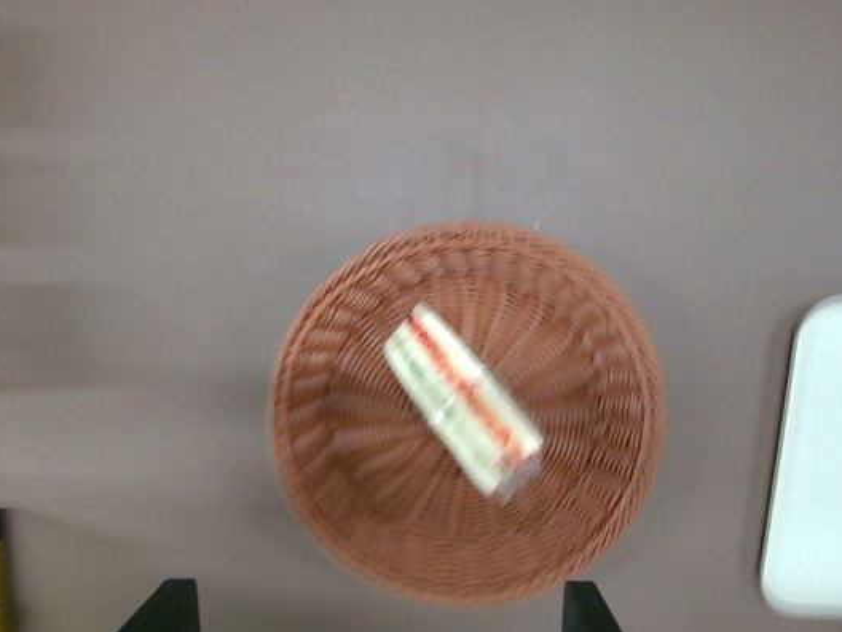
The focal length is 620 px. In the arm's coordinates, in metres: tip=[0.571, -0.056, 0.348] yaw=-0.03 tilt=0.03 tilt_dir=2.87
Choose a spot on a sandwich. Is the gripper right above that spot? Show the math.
Sandwich: at (461, 401)
Spot straight below the gripper: (423, 406)
Error right in the picture ~ 0.026 m
Error up in the picture ~ 0.006 m
Picture right, in the arm's axes = (cos(yaw), sin(yaw)) = (cos(-0.03), sin(-0.03)) = (1.000, -0.030)
Picture up, in the arm's axes = (-sin(yaw), cos(yaw)) = (0.030, 1.000)
Move = error right * picture right + error up * picture up = 0.026 * (1.000, -0.030) + 0.006 * (0.030, 1.000) = (0.026, 0.005) m
Goal = tip + move = (0.571, -0.056) + (0.026, 0.005) = (0.597, -0.051) m
Length of the move = sqrt(0.026**2 + 0.005**2) = 0.026 m
Lined up (within 0.02 m)? 0.026 >= 0.02, so no
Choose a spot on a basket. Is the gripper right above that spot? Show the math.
Basket: at (300, 465)
Spot straight below the gripper: (423, 406)
Error right in the picture ~ -0.097 m
Error up in the picture ~ -0.053 m
Picture right, in the arm's axes = (cos(yaw), sin(yaw)) = (cos(-0.03), sin(-0.03)) = (1.000, -0.030)
Picture up, in the arm's axes = (-sin(yaw), cos(yaw)) = (0.030, 1.000)
Move = error right * picture right + error up * picture up = -0.097 * (1.000, -0.030) + (-0.053) * (0.030, 1.000) = (-0.099, -0.050) m
Goal = tip + move = (0.571, -0.056) + (-0.099, -0.050) = (0.472, -0.106) m
Length of the move = sqrt((-0.099)**2 + (-0.050)**2) = 0.111 m
Lined up (within 0.02 m)? 0.111 >= 0.02, so no
